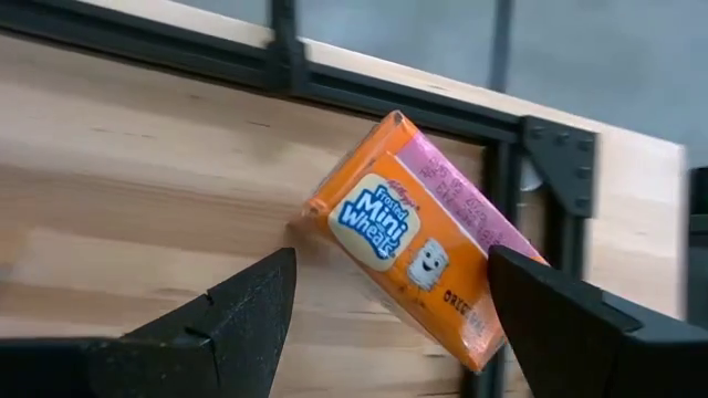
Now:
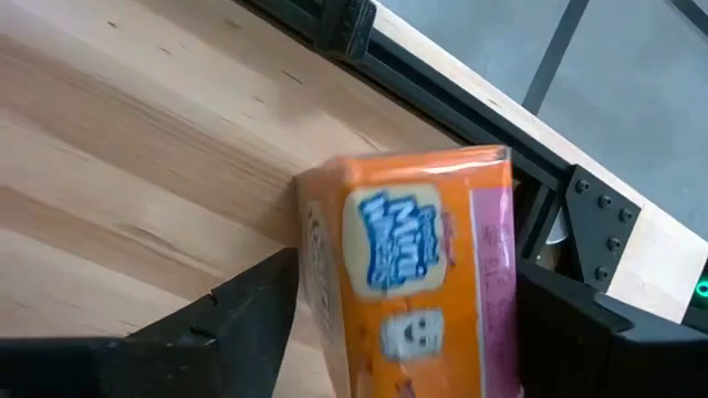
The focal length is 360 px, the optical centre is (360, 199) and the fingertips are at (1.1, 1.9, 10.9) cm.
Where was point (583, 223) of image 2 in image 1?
[550, 163]
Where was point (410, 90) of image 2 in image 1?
[362, 101]
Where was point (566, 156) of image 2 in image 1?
[516, 111]
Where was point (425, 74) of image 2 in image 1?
[369, 85]
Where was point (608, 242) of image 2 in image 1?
[579, 172]
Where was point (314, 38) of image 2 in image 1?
[264, 85]
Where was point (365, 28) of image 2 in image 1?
[303, 64]
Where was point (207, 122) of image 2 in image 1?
[197, 182]
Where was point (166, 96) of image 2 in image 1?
[158, 173]
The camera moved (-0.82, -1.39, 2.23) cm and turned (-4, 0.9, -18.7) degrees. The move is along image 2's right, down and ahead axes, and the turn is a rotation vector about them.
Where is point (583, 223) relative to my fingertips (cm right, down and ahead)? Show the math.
Same point in image 1: (550, 163)
Lens distortion: small
Without the rotation = (550, 163) rotated by (4, -0.9, 18.7) degrees = (549, 200)
Disparity in x = 549 - 583 = -34 px
Pixels from centre = 549 - 360 = 189 px
Depth = (focal length * move right - pixels from centre * move ahead) / disparity = (360 * (-0.82) - 189 * 2.23) / (-34) = (-295.2 - 421.47) / (-34) = -716.67 / (-34) = 21.1 cm
Right of the camera = (x - centre x) * depth / focal length = (583 - 360) * 21.1 / 360 = 13.1 cm
Down from the camera = (y - centre y) * depth / focal length = (223 - 199) * 21.1 / 360 = 1.4 cm
Offset = (right, down, depth) - fingertips = (13.1, 1.4, 21.1) - (1.1, 1.9, 10.9) = (12.0, -0.5, 10.2) cm
Is that point where the fingertips would close? no
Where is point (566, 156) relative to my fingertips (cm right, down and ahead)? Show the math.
Same point in image 1: (516, 111)
Lens distortion: small
Without the rotation = (516, 111) rotated by (4, -0.9, 18.7) degrees = (536, 140)
Disparity in x = 536 - 566 = -30 px
Pixels from centre = 536 - 360 = 176 px
Depth = (focal length * move right - pixels from centre * move ahead) / disparity = (360 * (-0.82) - 176 * 2.23) / (-30) = (-295.2 - 392.48) / (-30) = -687.68 / (-30) = 22.9 cm
Right of the camera = (x - centre x) * depth / focal length = (566 - 360) * 22.9 / 360 = 13.1 cm
Down from the camera = (y - centre y) * depth / focal length = (156 - 199) * 22.9 / 360 = -2.7 cm
Offset = (right, down, depth) - fingertips = (13.1, -2.7, 22.9) - (1.1, 1.9, 10.9) = (12.0, -4.6, 12.0) cm
Is that point where the fingertips would close? no
